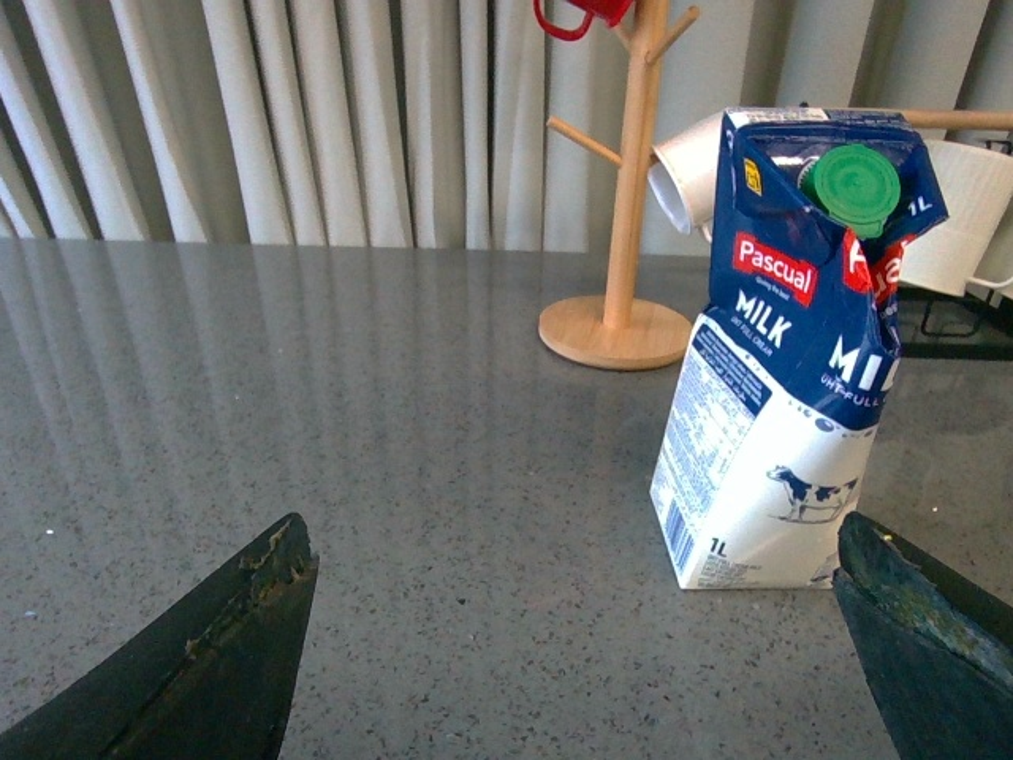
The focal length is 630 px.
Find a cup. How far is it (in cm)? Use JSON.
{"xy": [975, 174], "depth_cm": 42.6}
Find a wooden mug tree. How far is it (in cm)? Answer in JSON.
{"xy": [613, 331], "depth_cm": 50.8}
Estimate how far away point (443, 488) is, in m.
0.352
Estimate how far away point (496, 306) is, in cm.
59.0
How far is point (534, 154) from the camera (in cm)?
66.2
